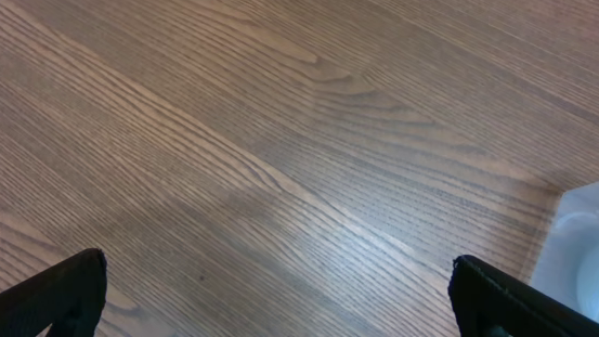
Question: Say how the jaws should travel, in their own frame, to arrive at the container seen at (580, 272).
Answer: Right 10.0 inches, down 6.2 inches and forward 5.8 inches

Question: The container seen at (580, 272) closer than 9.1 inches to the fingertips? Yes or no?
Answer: No

